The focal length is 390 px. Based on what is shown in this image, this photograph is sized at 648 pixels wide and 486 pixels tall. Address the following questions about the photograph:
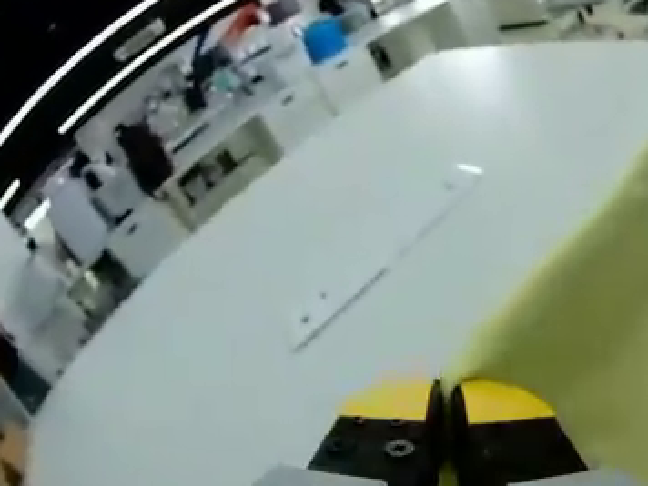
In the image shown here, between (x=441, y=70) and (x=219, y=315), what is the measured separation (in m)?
0.733

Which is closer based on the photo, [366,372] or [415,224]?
[366,372]

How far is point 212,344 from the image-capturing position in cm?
50.9

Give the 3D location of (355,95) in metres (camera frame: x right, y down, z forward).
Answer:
(0.164, -0.897, 2.257)

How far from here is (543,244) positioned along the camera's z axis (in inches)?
11.68

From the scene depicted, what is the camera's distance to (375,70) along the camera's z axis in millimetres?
2253

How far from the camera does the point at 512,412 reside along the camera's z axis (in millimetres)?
85

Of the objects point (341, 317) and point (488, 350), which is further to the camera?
point (341, 317)

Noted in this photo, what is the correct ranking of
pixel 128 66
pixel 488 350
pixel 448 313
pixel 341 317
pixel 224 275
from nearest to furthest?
pixel 488 350 → pixel 448 313 → pixel 341 317 → pixel 224 275 → pixel 128 66

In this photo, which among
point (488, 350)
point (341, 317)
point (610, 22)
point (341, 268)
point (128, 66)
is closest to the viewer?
point (488, 350)

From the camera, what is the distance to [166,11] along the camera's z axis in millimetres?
4777

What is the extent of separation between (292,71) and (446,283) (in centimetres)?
215.0

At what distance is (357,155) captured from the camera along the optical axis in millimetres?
696

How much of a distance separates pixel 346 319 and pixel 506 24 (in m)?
3.474

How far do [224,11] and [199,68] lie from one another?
1057 mm

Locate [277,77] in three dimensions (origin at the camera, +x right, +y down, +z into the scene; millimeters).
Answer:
(-326, -970, 2183)

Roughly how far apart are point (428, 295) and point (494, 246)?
7.7 cm

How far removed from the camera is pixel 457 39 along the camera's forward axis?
2.542 m

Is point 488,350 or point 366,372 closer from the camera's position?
point 488,350

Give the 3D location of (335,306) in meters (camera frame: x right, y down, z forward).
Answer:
(0.011, 0.067, 0.411)

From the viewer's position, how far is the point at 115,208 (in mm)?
1975

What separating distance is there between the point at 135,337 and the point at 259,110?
5.586 feet

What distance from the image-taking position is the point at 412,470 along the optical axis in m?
0.069
